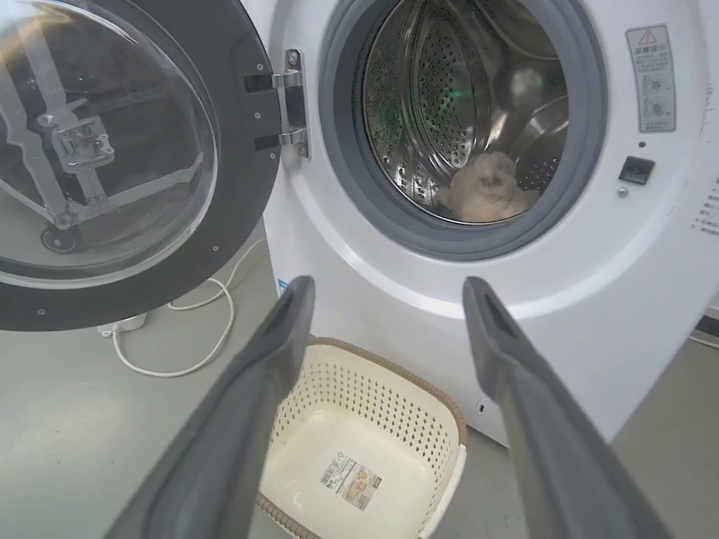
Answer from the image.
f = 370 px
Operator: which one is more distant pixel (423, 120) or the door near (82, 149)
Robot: pixel (423, 120)
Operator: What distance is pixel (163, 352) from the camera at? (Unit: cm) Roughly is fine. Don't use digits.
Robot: seventy-nine centimetres
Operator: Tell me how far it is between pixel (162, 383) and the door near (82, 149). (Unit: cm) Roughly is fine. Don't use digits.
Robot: fifty-two centimetres
